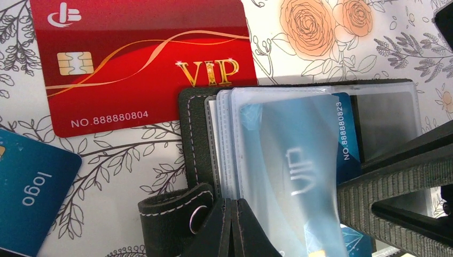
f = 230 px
1. If the Vip card @ (129, 50) tows the blue card @ (40, 167) behind it, which way is the pair heading in the image, left or right?
Right.
2. Which direction, left or right, do you sweep the Vip card @ (129, 50) to get it farther from the gripper, as the camera sees it?
Left.
